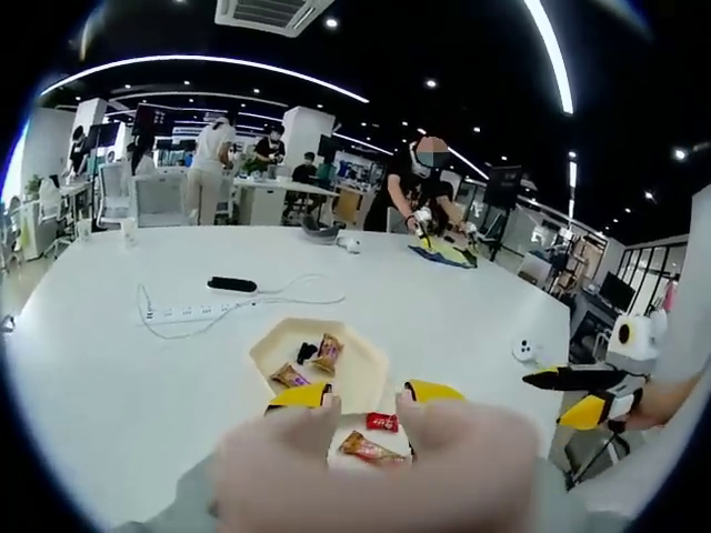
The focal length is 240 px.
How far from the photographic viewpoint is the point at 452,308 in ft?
2.235

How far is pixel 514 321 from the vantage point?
0.706 meters

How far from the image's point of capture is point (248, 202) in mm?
2542

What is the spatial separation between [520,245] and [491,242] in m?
4.625

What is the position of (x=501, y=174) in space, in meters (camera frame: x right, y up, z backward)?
(1.155, 0.828, -1.599)

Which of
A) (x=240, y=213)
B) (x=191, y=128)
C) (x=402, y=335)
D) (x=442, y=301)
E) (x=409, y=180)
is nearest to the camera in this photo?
(x=402, y=335)

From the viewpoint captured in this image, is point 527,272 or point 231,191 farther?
point 527,272

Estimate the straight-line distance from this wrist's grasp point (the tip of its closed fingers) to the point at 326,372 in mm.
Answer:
242

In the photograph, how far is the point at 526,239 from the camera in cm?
508.0

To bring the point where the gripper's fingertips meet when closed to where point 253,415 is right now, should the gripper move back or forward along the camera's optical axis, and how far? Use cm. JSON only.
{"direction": "forward", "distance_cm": 10.9}

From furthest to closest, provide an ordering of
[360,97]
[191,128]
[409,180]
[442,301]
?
1. [191,128]
2. [360,97]
3. [409,180]
4. [442,301]

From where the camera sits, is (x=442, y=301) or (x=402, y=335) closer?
(x=402, y=335)

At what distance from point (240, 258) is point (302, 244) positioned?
27.6cm

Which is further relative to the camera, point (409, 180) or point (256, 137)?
point (256, 137)

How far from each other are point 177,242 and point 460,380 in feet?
2.860

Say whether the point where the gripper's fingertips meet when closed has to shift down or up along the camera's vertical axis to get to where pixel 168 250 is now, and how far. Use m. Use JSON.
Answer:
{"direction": "up", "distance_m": 0.121}

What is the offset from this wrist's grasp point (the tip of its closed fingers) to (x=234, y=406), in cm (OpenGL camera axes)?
(-16.3, -12.1, -11.0)

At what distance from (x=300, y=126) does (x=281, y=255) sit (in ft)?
17.405

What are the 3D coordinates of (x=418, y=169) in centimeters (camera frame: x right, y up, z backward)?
(36.8, 70.4, -144.8)

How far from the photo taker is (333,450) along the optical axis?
0.223 m

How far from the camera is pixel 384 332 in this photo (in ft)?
1.591

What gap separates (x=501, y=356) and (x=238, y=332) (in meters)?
0.585

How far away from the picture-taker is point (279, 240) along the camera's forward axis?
0.841 meters

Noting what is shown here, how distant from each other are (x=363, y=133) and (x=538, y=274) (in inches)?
213.73

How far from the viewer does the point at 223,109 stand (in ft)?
13.257

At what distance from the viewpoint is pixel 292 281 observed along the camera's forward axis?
0.580m

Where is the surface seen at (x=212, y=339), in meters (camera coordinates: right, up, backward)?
(-0.252, -0.109, -0.323)
